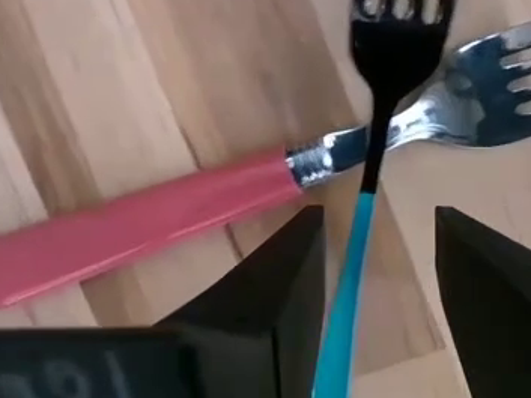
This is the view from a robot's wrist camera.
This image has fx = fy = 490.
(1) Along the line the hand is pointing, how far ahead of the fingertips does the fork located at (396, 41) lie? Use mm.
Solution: I'd say 23mm.
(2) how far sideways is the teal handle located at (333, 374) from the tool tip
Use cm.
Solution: About 1.2cm left.
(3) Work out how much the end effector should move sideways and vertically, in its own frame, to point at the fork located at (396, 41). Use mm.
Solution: Move the gripper 3mm right and 37mm up.
